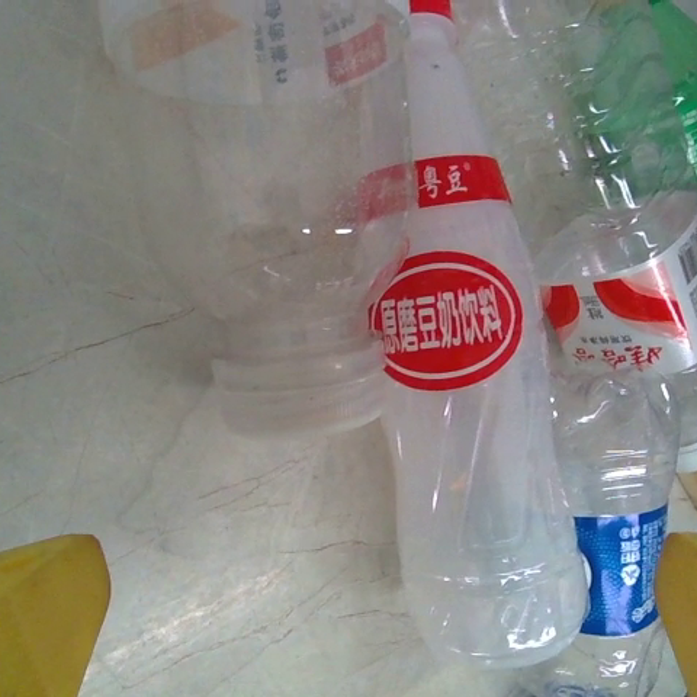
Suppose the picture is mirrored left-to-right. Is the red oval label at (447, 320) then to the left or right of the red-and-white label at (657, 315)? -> right
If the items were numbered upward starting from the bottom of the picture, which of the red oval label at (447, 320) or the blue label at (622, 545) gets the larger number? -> the red oval label
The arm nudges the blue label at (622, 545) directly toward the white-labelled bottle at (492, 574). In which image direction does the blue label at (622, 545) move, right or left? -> left
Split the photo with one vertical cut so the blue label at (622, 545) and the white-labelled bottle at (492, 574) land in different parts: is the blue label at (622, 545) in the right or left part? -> right
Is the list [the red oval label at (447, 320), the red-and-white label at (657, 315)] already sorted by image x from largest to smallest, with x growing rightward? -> no
